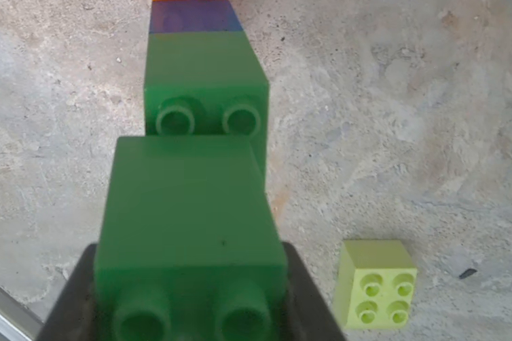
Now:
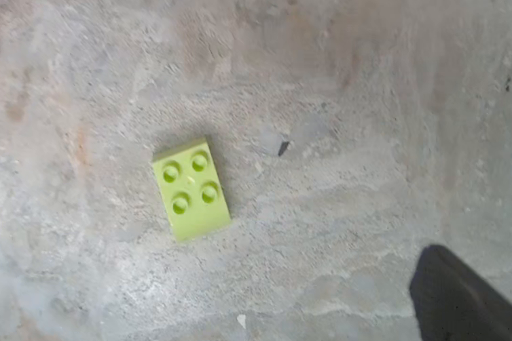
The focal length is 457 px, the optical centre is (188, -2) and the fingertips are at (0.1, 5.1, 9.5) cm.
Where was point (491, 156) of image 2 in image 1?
out of view
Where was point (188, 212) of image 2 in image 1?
[372, 322]
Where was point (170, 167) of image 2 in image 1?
[373, 280]
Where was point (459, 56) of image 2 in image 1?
out of view
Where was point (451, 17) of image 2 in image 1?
out of view
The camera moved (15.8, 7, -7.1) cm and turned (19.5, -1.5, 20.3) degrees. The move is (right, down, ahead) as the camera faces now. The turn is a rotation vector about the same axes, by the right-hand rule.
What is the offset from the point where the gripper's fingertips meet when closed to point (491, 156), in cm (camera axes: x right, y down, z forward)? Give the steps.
Match in image 1: out of view, so can't triangulate
Depth: about 27.4 cm
Right of the camera: about 18.3 cm
Down from the camera: about 8.8 cm
Offset = (right, down, depth) - fingertips = (18.3, 8.8, 27.4) - (0.1, 5.1, 9.5) = (18.2, 3.7, 17.9) cm
Would the fingertips close on that exact spot? no
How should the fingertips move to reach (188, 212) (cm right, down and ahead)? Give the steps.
Match in image 1: (372, 322)
Lens distortion: small
Corrected for the turn = (372, 322) rotated by (-19.5, 1.5, -20.3) degrees = (631, 510)
Disparity in x = 631 - 188 = 443 px
Pixels from centre = 631 - 188 = 443 px
Depth = (focal length * move right - pixels from centre * move ahead) / disparity = (457 * 15.8 - 443 * (-7.1)) / 443 = (7220.6 - (-3145.3)) / 443 = 10365.9 / 443 = 23.4 cm
Right of the camera: about 0.0 cm
Down from the camera: about 10.2 cm
Offset = (right, down, depth) - fingertips = (0.0, 10.2, 23.4) - (0.1, 5.1, 9.5) = (-0.1, 5.1, 13.9) cm
Would the fingertips close on that exact spot? no
